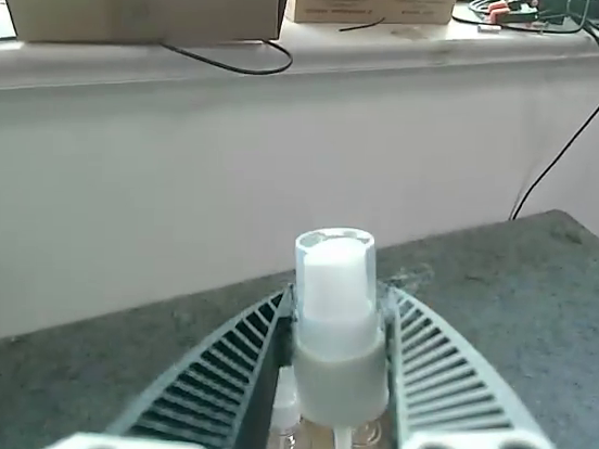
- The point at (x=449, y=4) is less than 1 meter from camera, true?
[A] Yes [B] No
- A
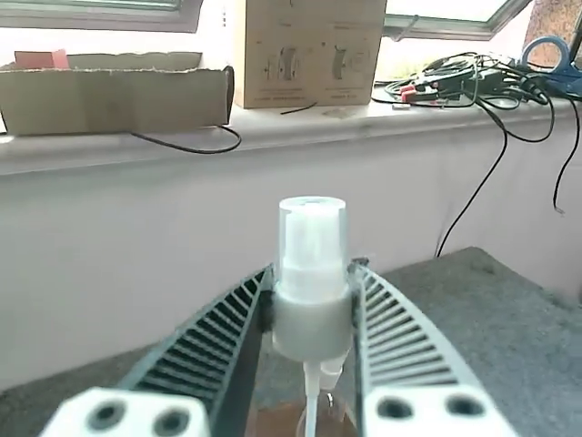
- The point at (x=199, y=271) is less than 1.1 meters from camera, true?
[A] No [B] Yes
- B
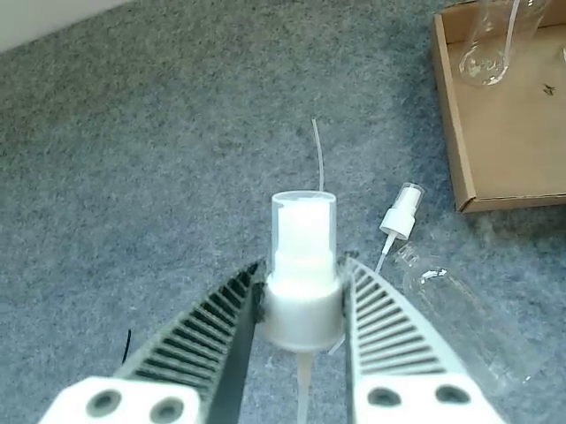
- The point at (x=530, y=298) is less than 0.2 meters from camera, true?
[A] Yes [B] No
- B
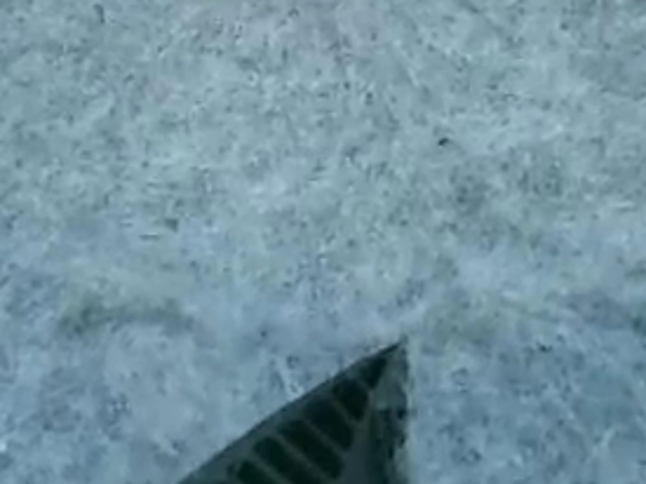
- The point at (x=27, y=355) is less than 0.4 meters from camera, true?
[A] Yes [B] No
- A
